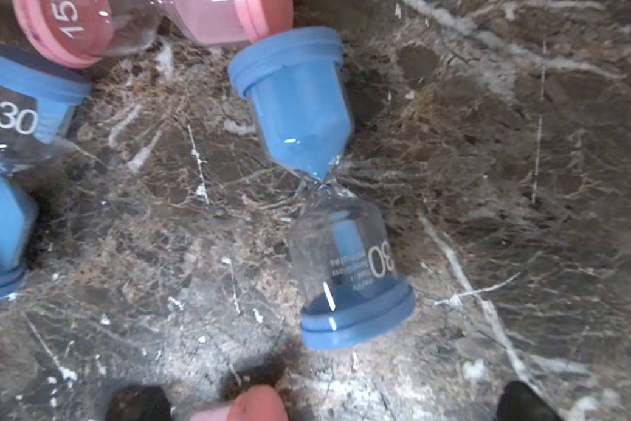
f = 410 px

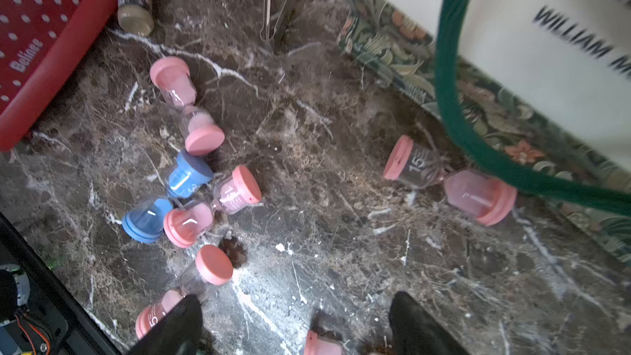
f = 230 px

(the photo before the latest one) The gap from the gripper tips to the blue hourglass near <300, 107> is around 0.087 meters.
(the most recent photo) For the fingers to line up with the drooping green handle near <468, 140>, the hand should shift 0.118 meters to the right.
